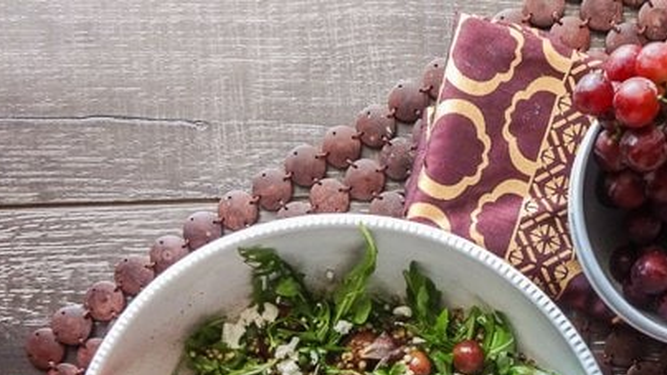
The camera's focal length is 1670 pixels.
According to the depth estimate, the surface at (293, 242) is 84.2 cm from the camera.
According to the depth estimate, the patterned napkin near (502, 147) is 88.3 cm from the camera.
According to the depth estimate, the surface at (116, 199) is 90.1 cm from the camera.
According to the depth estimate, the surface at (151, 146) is 90.1 cm from the camera.
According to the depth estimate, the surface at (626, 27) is 89.4 cm from the camera.
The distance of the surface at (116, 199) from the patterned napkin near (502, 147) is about 20.9 cm.
